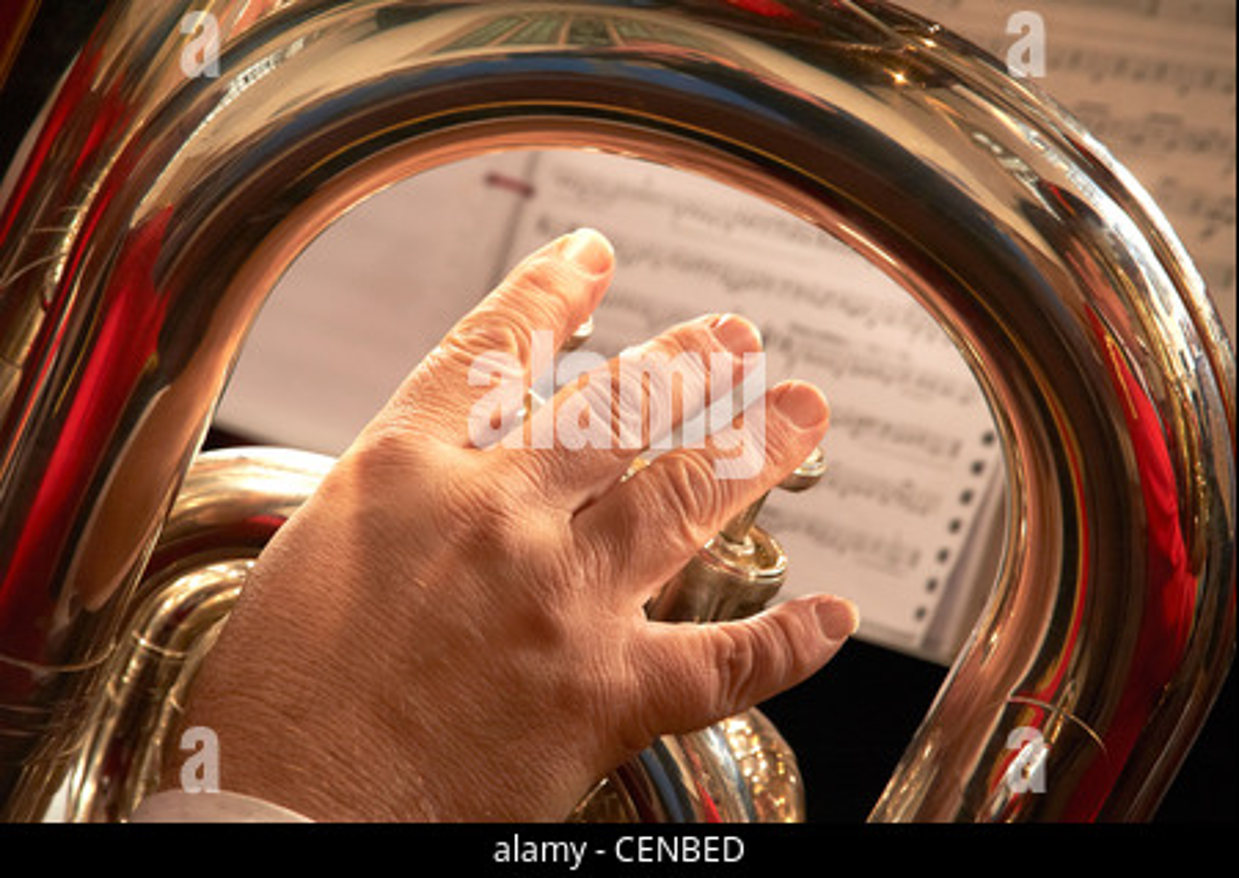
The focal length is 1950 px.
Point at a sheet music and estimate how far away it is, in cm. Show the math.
Pixel: (819, 339)
Edges: (576, 152), (956, 560)
Span in pixels = √((956 - 576)² + (560 - 152)²) = 558 px
Physical span ≈ 19.0 cm
Depth = focal length × physical span / span in pixels = 1950 × 19.0 / 558 = 66.4 cm
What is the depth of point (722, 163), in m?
0.184
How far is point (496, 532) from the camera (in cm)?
20.7
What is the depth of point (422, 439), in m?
0.216
